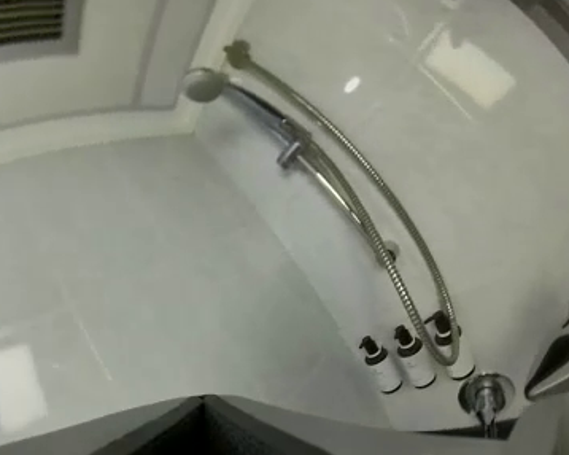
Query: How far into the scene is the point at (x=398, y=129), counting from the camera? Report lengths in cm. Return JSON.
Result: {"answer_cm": 49.9}
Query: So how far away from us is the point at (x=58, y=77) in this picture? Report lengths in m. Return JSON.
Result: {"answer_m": 0.347}
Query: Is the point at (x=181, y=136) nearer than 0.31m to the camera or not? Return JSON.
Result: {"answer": false}
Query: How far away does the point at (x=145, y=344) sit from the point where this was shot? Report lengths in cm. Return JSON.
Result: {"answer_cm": 33.2}
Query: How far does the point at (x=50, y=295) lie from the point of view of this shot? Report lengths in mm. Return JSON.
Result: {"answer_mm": 263}
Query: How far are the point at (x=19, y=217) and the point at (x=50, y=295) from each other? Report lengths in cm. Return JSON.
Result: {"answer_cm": 18.7}
